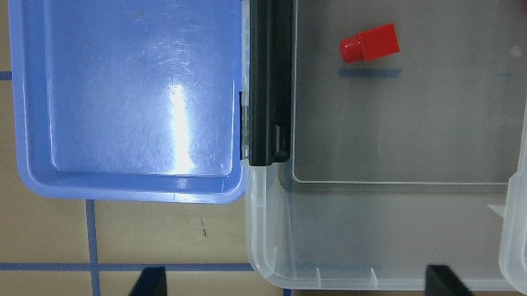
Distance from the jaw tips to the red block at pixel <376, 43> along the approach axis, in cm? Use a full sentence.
For the fingertips to be even with the red block at pixel <376, 43>, the arm must advance 28.8 cm.
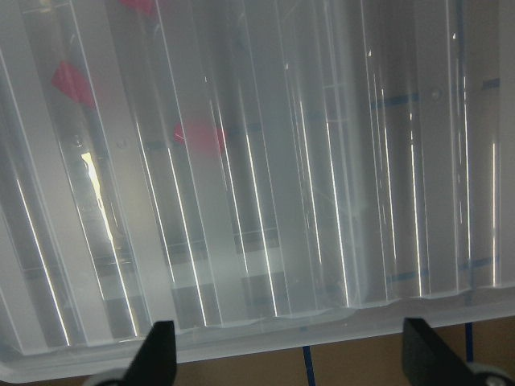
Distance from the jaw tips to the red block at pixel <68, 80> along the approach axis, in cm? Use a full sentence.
For the fingertips to be even with the red block at pixel <68, 80>, the arm must advance 13.8 cm.
